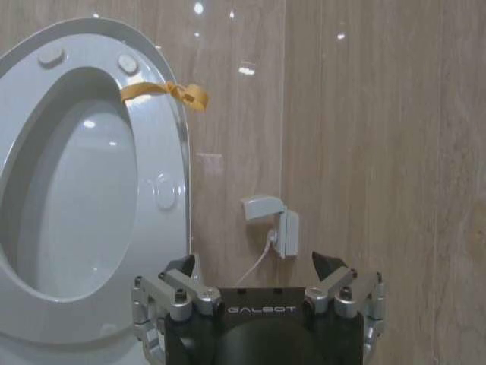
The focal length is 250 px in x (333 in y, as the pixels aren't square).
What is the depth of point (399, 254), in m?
0.36
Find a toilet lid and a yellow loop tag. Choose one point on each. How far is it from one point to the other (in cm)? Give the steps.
Toilet lid: at (95, 214), depth ≈ 43.9 cm
Yellow loop tag: at (191, 95), depth ≈ 46.3 cm
Offset across the image ≈ 23.8 cm
Depth offset = 46.3 - 43.9 = 2.4 cm
Straight-line distance = sqrt(offset across the image^2 + depth offset^2) = sqrt(23.8^2 + 2.4^2) = 23.9 cm
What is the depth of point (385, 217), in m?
0.39
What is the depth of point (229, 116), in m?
0.74
